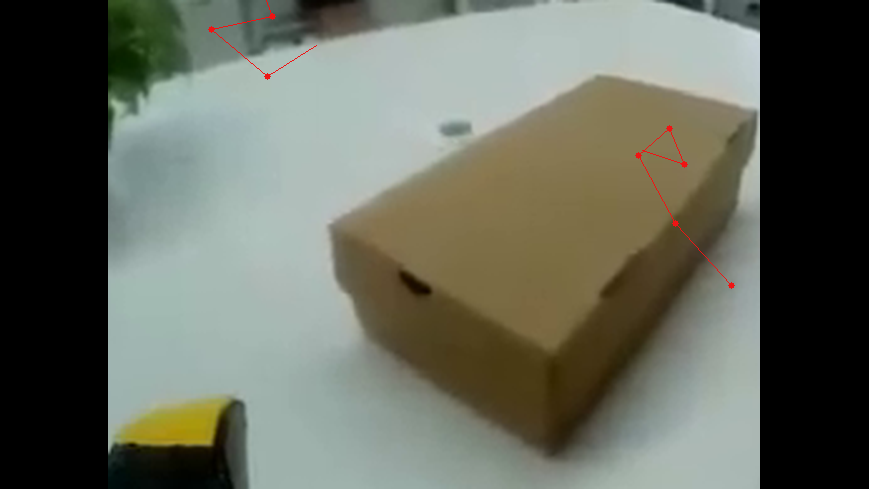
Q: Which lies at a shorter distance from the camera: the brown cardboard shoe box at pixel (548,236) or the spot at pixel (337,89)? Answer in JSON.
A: {"estimate": "brown cardboard shoe box at pixel (548,236)"}
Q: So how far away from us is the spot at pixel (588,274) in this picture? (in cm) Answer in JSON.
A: {"estimate_cm": 24.1}
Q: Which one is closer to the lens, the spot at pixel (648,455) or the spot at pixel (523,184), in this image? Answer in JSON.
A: {"estimate": "spot at pixel (648,455)"}
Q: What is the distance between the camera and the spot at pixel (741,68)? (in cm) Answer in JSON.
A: {"estimate_cm": 68.6}
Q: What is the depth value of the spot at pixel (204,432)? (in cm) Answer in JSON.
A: {"estimate_cm": 9.2}
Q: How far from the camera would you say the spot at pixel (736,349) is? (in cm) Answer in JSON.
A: {"estimate_cm": 29.0}
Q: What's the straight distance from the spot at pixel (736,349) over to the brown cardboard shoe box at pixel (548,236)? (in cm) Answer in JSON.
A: {"estimate_cm": 14.9}
